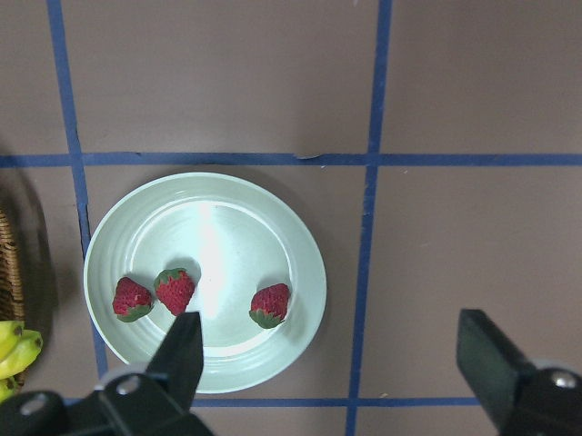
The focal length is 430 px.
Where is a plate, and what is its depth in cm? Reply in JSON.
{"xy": [213, 224], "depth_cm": 35.0}
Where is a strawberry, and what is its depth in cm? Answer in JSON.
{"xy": [267, 312], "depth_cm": 34.5}
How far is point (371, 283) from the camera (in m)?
0.376
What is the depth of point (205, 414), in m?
0.414
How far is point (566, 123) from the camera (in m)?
0.338
